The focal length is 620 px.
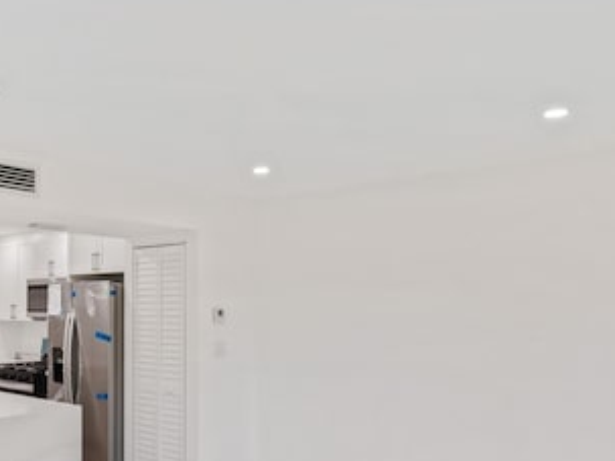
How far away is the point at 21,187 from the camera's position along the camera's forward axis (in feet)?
10.8

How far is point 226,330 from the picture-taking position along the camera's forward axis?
469cm

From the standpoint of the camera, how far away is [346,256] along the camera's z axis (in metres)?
4.59

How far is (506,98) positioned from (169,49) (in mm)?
1457

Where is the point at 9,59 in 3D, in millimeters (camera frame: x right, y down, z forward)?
(-1065, -598, 2203)

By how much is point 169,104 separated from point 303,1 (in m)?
1.02

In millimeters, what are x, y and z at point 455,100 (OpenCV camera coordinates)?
(626, -543, 2831)

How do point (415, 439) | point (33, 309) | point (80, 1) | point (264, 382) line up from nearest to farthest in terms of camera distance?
point (80, 1)
point (415, 439)
point (264, 382)
point (33, 309)

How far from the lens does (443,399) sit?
4044 millimetres

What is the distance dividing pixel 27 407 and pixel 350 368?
2218 millimetres

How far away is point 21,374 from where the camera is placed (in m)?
5.64

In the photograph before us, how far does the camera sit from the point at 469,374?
13.0ft

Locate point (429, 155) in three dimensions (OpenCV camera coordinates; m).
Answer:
(0.69, -0.42, 3.77)

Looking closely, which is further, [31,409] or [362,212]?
[362,212]

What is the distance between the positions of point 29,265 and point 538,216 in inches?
184

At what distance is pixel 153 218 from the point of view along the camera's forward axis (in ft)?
13.6

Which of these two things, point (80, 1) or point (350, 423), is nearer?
point (80, 1)

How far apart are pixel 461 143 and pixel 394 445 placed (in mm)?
2082

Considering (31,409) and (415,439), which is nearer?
(31,409)

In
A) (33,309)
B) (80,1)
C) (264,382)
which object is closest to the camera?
(80,1)

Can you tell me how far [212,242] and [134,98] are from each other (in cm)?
211

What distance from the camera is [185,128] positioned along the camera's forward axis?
3.09 metres

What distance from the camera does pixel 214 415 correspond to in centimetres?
452
